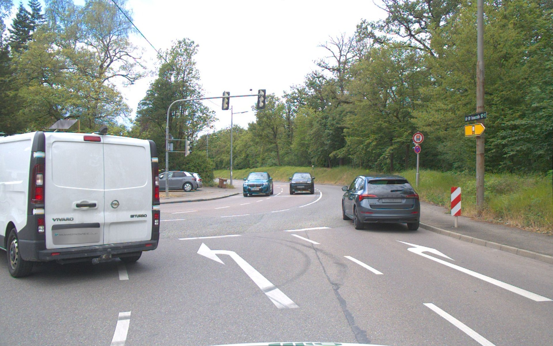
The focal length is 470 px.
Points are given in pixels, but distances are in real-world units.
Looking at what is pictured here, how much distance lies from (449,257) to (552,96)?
1456cm

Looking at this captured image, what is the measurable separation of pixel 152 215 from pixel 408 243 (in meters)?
5.89

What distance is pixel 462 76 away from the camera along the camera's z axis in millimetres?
21371

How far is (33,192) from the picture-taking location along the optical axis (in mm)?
5876

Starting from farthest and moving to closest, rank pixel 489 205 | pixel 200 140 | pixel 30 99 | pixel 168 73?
pixel 200 140 → pixel 168 73 → pixel 30 99 → pixel 489 205

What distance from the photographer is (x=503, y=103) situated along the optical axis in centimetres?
2410

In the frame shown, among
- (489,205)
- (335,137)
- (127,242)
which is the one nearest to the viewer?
(127,242)

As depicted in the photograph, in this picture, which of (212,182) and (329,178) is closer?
(212,182)

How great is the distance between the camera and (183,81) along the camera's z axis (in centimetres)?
4645

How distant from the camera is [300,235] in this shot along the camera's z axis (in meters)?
11.2

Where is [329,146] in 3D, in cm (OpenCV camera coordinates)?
(705, -330, 6804)

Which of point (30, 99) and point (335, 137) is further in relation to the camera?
point (335, 137)

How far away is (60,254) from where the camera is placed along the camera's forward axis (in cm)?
584

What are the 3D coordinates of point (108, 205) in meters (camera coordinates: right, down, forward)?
(-2.31, 0.45, 6.23)

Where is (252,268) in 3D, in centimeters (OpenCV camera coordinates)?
(-44, 145, 718)

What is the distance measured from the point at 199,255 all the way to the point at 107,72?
3613cm

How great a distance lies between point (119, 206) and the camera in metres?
6.37

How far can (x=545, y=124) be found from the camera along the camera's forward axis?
18.9 meters

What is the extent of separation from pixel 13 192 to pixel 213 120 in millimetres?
43220

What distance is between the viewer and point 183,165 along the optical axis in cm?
4785

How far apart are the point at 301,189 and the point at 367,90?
16.4 m

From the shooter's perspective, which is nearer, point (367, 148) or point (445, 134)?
point (445, 134)

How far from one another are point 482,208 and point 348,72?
1751 inches
